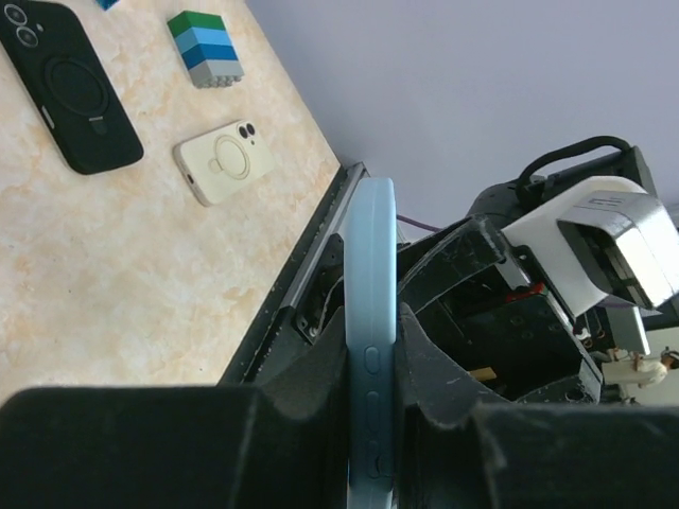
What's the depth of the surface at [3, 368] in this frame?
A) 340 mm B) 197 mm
A
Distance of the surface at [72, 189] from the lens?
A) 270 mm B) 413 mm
B
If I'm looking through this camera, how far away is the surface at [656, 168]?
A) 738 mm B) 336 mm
A
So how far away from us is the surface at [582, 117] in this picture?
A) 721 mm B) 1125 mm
A
